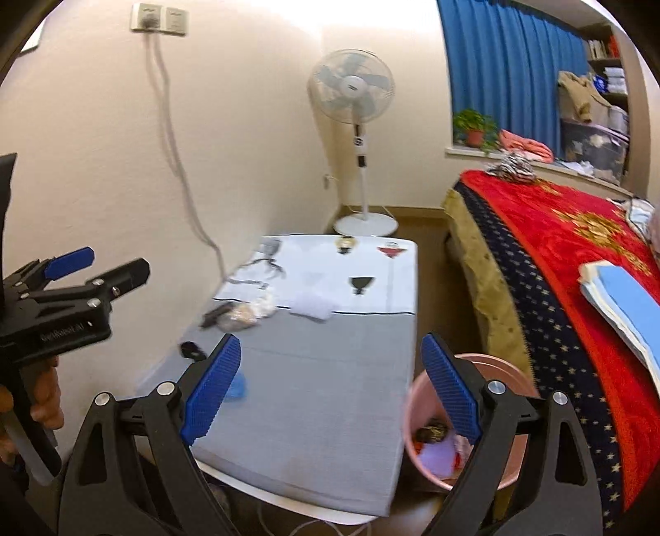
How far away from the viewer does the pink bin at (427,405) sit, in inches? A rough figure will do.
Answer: 16
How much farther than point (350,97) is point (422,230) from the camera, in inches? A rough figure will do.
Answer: 19
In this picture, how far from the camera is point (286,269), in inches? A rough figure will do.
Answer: 26
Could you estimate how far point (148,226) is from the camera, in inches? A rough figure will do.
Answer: 15
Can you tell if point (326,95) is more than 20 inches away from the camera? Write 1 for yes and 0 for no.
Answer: 1
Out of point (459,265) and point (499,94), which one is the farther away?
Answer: point (499,94)
